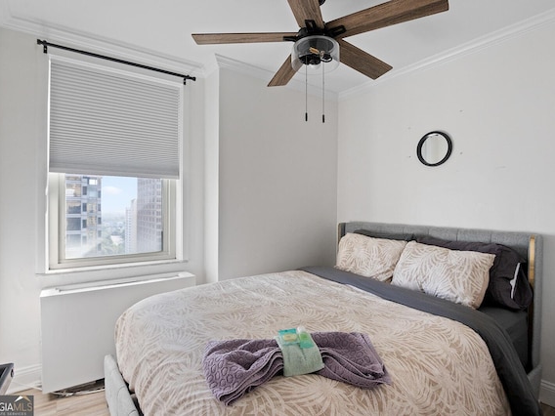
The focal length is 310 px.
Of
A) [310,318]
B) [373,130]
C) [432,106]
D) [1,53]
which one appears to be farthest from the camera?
[373,130]

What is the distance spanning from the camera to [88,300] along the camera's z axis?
2.30 metres

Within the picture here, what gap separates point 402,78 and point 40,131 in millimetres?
3057

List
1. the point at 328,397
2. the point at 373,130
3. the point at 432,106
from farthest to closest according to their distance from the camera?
1. the point at 373,130
2. the point at 432,106
3. the point at 328,397

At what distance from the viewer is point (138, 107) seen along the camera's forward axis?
9.05 ft

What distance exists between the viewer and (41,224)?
2341mm

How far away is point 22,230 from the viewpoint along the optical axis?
228 centimetres

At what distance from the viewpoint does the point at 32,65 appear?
2.29 m

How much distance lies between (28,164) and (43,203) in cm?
29

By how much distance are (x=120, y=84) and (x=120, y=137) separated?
446 mm

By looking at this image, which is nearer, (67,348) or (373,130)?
(67,348)

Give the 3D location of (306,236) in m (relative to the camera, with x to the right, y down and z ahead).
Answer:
(0.32, 0.31, 3.37)

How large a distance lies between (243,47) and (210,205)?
141 centimetres

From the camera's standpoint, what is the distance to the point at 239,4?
6.61ft

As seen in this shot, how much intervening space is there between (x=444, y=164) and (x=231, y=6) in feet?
6.74

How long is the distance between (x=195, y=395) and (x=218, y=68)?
2.60 meters

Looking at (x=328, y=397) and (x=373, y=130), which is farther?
(x=373, y=130)

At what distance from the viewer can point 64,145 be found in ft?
8.05

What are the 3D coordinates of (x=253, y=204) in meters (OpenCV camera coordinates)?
(-0.23, -0.03, 3.01)

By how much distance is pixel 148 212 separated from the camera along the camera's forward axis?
2919 mm

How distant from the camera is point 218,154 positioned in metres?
2.82

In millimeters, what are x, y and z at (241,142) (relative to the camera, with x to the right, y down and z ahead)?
(-333, -620, 2932)

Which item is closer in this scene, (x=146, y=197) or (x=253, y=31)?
(x=253, y=31)
